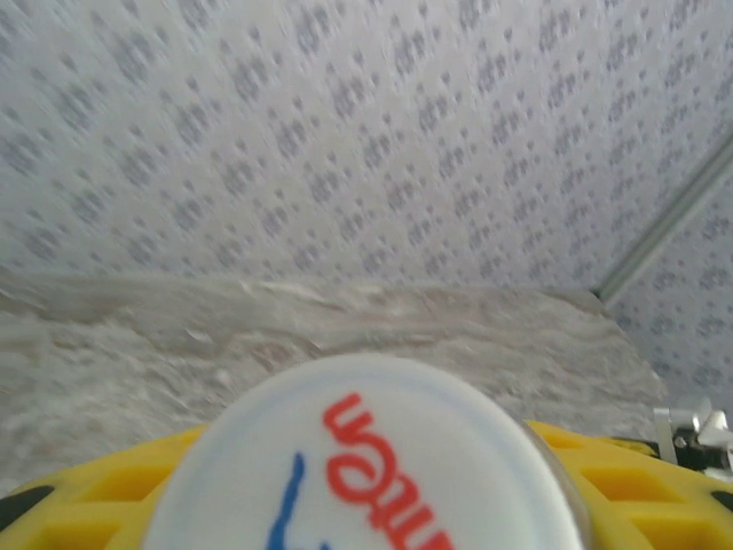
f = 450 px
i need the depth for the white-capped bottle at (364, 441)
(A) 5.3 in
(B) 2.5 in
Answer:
B
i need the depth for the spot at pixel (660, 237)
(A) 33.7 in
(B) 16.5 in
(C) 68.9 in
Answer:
A
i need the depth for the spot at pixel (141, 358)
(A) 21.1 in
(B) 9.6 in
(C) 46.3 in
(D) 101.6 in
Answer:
A
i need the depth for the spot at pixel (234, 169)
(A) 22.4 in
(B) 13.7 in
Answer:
A
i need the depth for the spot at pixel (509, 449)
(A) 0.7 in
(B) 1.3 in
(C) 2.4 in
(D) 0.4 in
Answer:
C
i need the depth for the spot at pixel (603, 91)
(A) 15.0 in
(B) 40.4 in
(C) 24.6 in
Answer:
C
